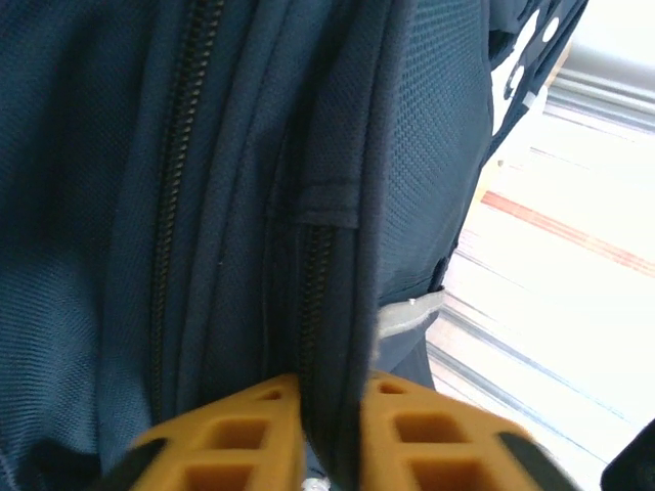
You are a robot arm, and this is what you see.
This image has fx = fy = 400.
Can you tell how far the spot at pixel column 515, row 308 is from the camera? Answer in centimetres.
Approx. 69.3 centimeters.
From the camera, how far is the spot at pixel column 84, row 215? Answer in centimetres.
Approx. 8.5 centimeters.
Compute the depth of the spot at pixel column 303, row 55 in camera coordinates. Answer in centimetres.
Approx. 7.0 centimeters.
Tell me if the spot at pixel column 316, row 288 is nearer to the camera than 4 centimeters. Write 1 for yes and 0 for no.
0
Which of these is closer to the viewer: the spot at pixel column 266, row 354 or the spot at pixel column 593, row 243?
The spot at pixel column 266, row 354.
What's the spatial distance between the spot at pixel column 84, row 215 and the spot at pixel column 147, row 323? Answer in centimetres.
Approx. 2.7 centimeters.
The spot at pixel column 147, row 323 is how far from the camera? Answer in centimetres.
Approx. 9.0 centimeters.
